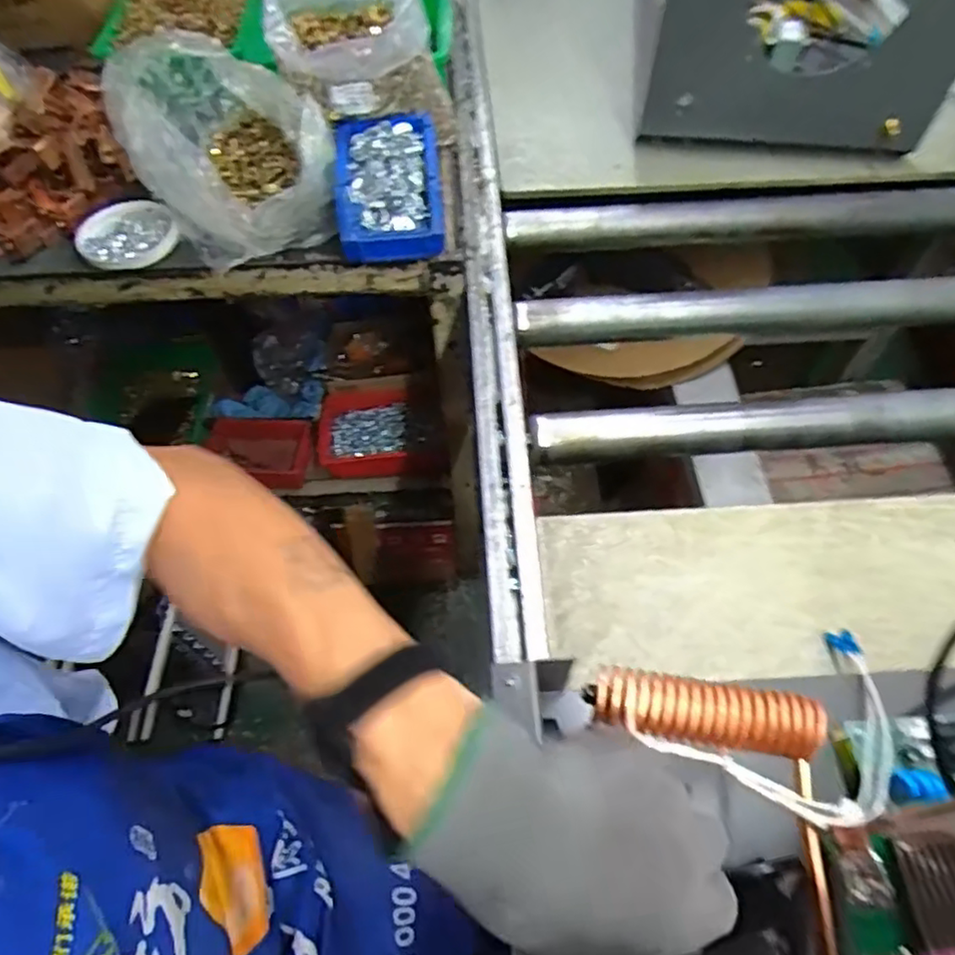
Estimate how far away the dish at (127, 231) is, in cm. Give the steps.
Opposite edges: (74, 235), (181, 235)
Physical size ≈ 11.2 cm
Apparent size = 181 - 74 = 107 px
Focal length ≈ 660 px
Depth = focal length · physical size / apparent size = 660 · 11.2 / 107 = 69.1 cm
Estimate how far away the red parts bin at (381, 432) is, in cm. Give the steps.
Opposite edges: (317, 432), (442, 432)
Physical size ≈ 19.2 cm
Apparent size = 442 - 317 = 125 px
Depth = focal length · physical size / apparent size = 660 · 19.2 / 125 = 101.4 cm
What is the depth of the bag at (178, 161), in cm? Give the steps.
Opposite edges: (214, 40), (214, 271)
Physical size ≈ 23.4 cm
Apparent size = 271 - 40 = 231 px
Depth = focal length · physical size / apparent size = 660 · 23.4 / 231 = 66.9 cm
